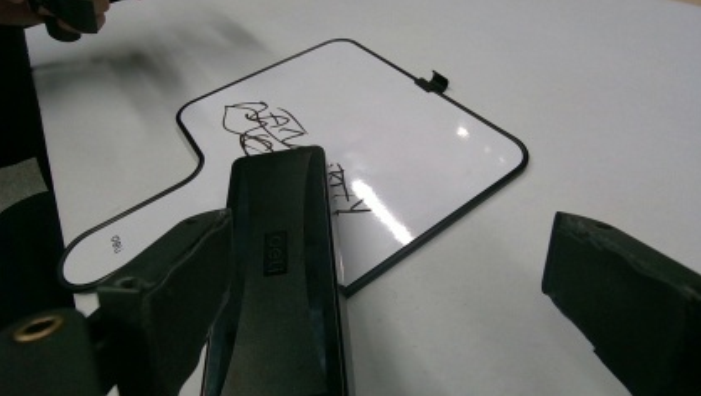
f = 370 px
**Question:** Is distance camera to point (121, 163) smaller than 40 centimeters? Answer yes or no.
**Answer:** Yes.

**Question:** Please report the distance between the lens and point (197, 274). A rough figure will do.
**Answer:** About 7 centimeters.

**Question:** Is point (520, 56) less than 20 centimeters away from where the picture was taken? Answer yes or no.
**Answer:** No.

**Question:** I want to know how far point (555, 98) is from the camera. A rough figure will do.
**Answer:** About 25 centimeters.

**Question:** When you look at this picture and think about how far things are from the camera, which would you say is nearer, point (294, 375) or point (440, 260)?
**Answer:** Point (294, 375).

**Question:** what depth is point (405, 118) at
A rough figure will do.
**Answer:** About 24 centimeters.

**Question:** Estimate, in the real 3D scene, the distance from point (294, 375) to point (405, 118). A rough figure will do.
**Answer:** About 18 centimeters.

